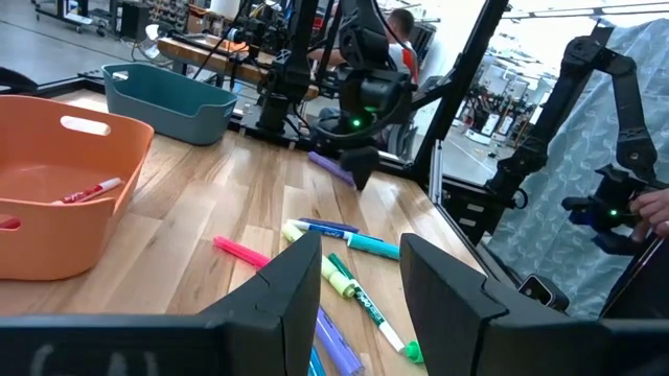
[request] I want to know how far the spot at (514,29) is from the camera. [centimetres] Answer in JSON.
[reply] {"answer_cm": 394.4}
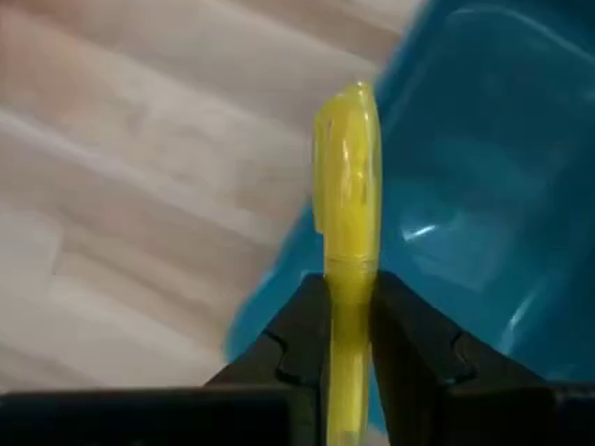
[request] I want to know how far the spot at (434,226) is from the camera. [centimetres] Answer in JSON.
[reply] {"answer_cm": 21.9}
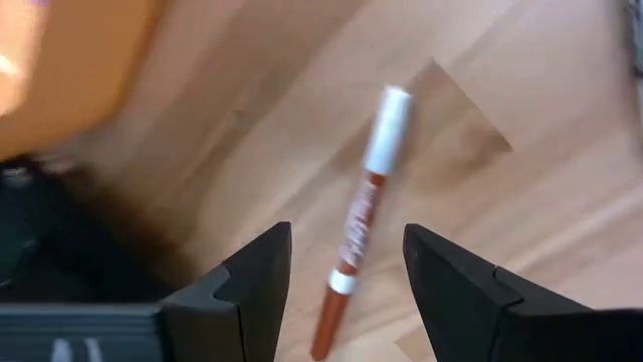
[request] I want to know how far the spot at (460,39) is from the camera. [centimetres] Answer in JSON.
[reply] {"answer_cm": 11.7}
